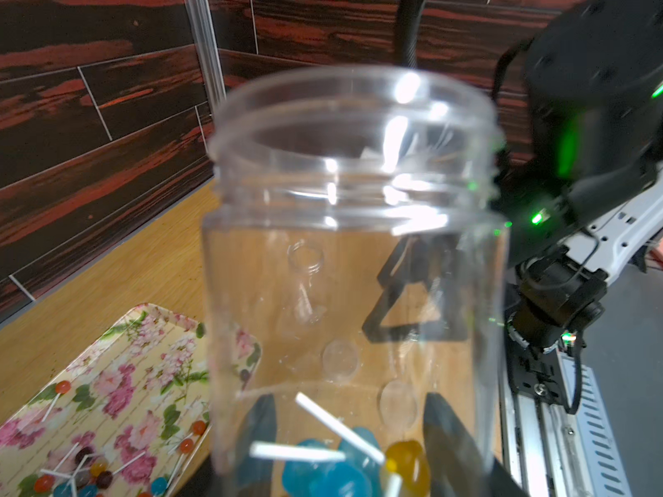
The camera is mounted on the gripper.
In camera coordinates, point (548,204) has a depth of 17 centimeters.
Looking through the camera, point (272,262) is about 7 centimeters away.
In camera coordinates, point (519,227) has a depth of 18 centimeters.
